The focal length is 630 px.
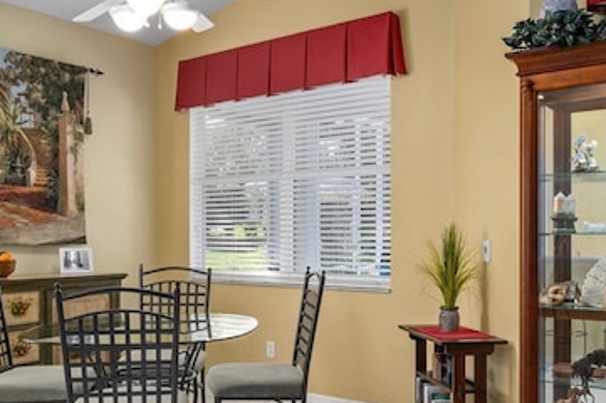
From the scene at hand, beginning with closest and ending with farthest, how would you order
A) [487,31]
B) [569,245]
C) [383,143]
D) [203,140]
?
[569,245] < [487,31] < [383,143] < [203,140]

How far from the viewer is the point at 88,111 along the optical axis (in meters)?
4.96

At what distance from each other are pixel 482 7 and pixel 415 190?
1.16 meters

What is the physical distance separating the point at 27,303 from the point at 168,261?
155 cm

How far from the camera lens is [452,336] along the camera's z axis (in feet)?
11.1

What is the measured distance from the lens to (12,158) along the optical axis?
4.40 meters

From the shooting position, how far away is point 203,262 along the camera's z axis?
5.29m

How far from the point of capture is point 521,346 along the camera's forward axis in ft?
9.35

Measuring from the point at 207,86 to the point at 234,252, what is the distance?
4.50ft

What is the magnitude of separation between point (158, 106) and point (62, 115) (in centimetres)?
101

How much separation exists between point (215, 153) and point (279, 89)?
2.78ft

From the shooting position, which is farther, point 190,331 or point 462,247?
point 462,247

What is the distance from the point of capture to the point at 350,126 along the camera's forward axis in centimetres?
456

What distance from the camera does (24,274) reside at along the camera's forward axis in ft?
14.4

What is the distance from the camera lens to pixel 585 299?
2849mm

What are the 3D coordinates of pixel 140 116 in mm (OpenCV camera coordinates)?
(-1407, -724, 5438)

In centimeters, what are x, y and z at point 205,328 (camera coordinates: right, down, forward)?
(-52, 67, 328)

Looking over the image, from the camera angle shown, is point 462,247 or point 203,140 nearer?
point 462,247

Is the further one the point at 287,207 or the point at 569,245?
the point at 287,207

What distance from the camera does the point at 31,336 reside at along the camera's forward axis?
3.55 m

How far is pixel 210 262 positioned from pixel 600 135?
127 inches

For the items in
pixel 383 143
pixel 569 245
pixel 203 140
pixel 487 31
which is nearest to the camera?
pixel 569 245

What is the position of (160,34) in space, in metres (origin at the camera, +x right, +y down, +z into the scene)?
(-1.21, -1.40, 5.39)
